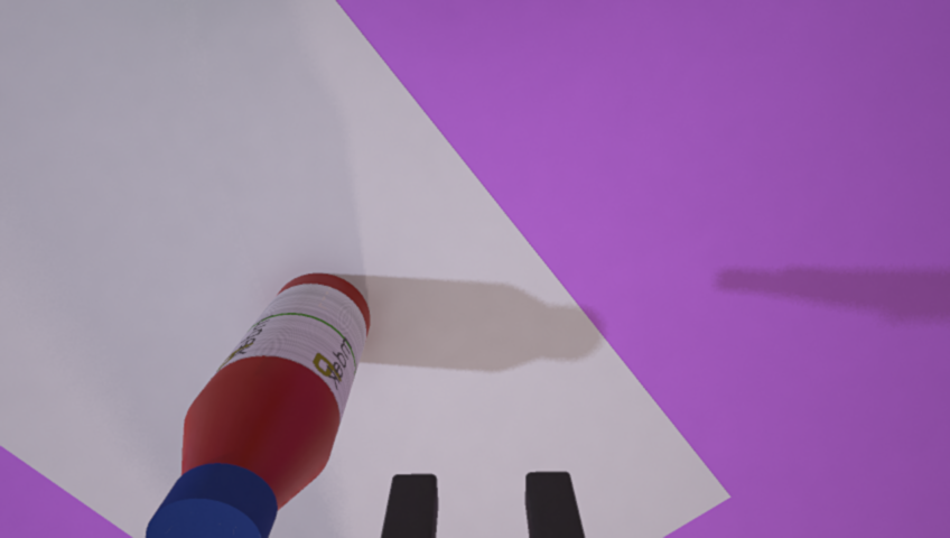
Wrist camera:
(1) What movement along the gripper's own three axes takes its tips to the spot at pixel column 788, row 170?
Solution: Right by 15.2 cm; up by 4.2 cm; forward by 16.1 cm.
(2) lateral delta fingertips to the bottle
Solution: Left by 6.5 cm.
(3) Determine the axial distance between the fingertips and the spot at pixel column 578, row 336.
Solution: 15.5 cm.
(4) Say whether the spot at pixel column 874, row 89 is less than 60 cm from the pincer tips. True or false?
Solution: True.
